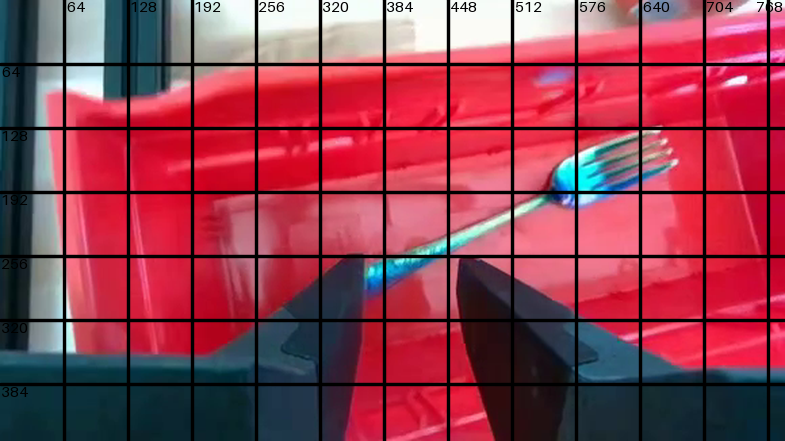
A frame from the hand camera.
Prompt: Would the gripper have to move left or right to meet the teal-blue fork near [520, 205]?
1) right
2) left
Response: 1

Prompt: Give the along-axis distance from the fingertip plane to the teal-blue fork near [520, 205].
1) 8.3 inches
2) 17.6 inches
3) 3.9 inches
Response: 3

